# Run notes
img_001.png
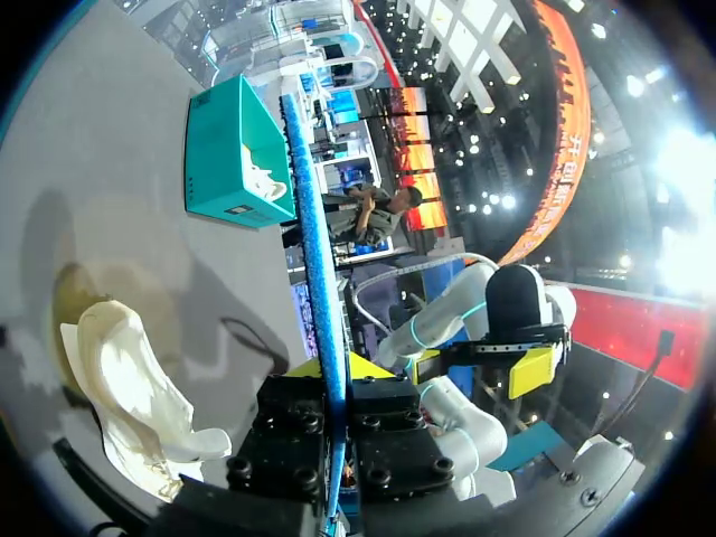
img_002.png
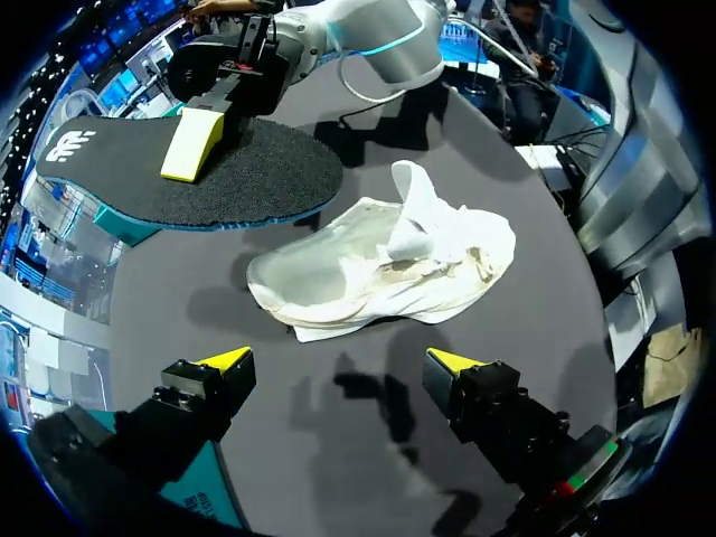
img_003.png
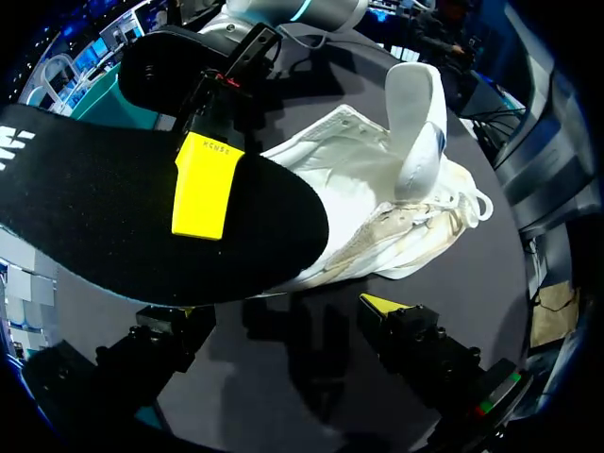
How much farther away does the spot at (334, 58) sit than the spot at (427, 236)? ~0.197m
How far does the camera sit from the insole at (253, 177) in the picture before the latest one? ~0.107m
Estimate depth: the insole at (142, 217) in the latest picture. ~0.056m
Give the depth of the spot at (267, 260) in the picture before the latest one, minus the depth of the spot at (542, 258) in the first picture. -3.464m
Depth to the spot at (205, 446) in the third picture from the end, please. ~0.146m
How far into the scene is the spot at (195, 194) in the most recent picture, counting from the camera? ~0.066m
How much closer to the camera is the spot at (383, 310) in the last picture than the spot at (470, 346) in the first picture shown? 0.142m
